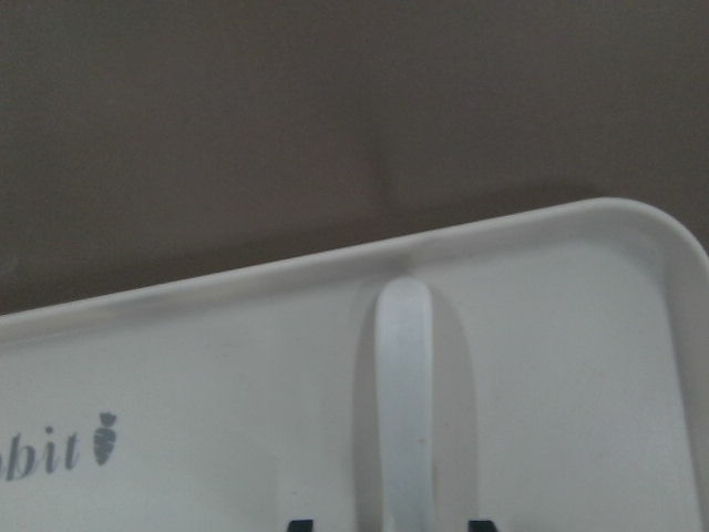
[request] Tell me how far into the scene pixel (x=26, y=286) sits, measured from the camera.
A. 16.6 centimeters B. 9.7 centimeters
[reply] A
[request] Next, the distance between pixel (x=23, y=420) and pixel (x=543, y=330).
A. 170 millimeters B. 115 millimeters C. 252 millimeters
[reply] A
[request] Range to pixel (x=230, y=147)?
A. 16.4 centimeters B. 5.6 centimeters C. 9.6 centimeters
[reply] A
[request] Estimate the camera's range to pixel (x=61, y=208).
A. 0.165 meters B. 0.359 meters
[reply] A
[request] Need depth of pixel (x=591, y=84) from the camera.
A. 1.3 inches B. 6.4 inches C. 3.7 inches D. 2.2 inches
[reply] B
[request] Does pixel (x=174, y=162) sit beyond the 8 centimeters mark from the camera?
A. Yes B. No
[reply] A
